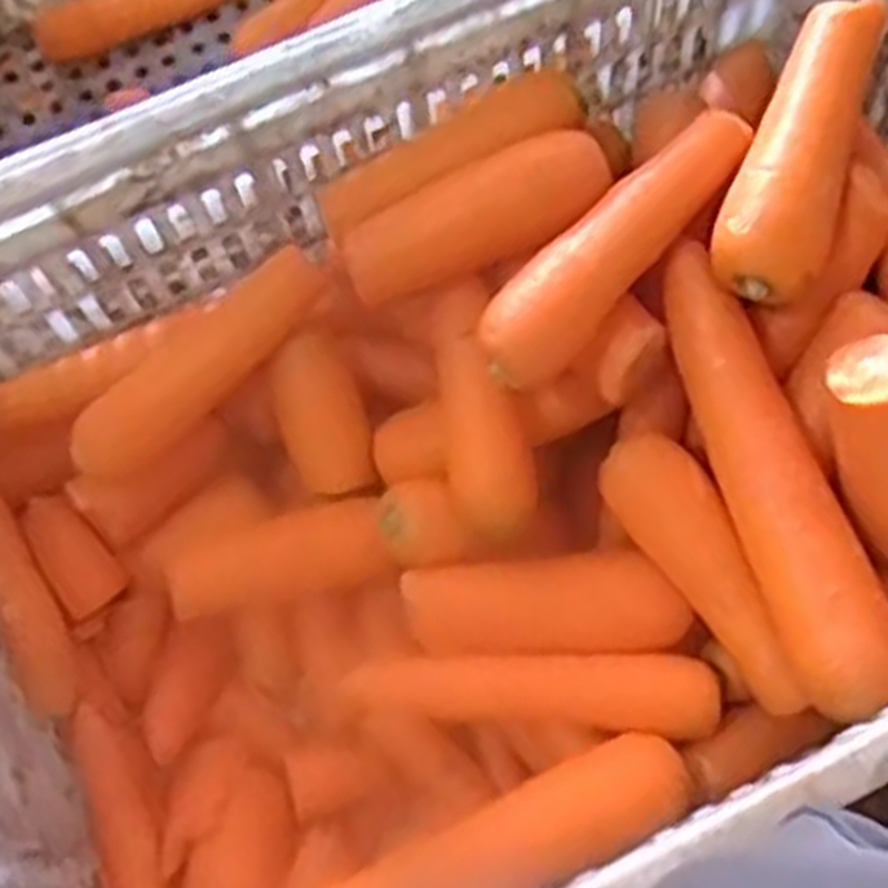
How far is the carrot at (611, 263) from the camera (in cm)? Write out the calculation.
Opposite edges: (742, 120), (492, 370)
Physical size ≈ 15.1 cm
Size in pixels = √((742 - 492)² + (370 - 120)²) = 354 px
Focal length ≈ 1170 px
Depth = focal length · physical size / size in pixels = 1170 · 15.1 / 354 = 49.9 cm
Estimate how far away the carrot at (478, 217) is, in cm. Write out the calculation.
Opposite edges: (348, 276), (606, 160)
Physical size ≈ 12.3 cm
Size in pixels = √((606 - 348)² + (276 - 160)²) = 283 px
Depth = focal length · physical size / size in pixels = 1170 · 12.3 / 283 = 50.9 cm
